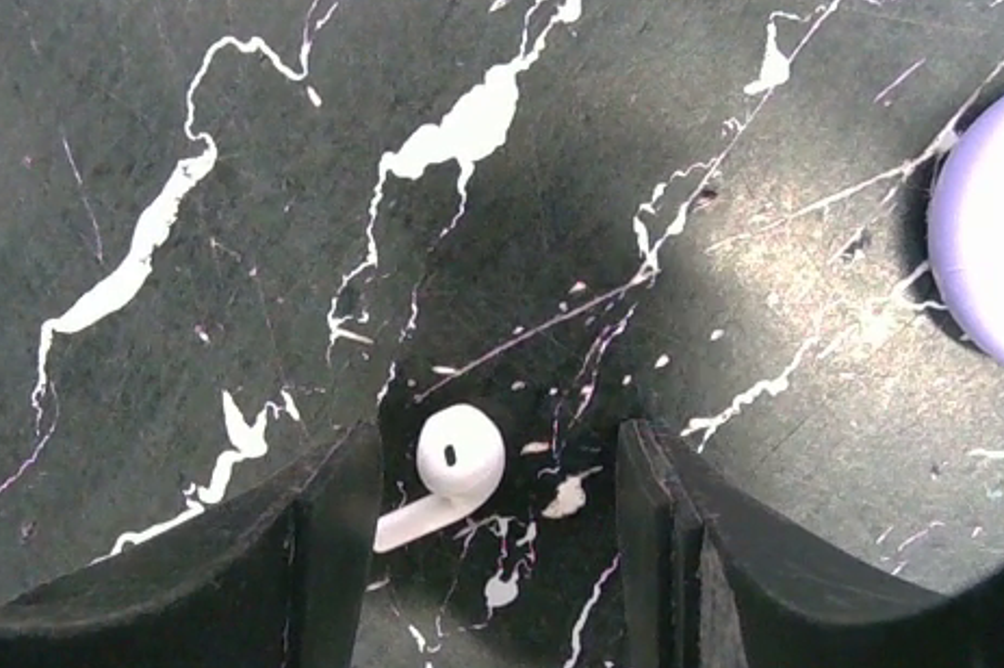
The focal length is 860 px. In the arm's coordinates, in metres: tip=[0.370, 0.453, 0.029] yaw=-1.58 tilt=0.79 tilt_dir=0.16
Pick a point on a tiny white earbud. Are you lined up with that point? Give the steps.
Tiny white earbud: at (458, 445)
Spot straight below the gripper: (497, 436)
Error right in the picture ≈ -0.006 m
Error up in the picture ≈ -0.001 m
Picture right, in the arm's axes = (cos(yaw), sin(yaw)) = (cos(-1.58), sin(-1.58)) = (-0.009, -1.000)
Picture up, in the arm's axes = (-sin(yaw), cos(yaw)) = (1.000, -0.009)
Move = error right × picture right + error up × picture up = -0.006 × (-0.009, -1.000) + (-0.001) × (1.000, -0.009) = (-0.001, 0.006) m
Target = tip + move = (0.370, 0.453) + (-0.001, 0.006) = (0.369, 0.459) m
Length of the move = √((-0.001)² + 0.006²) = 0.006 m
Lined up (within 0.02 m)? 0.006 < 0.02, so yes
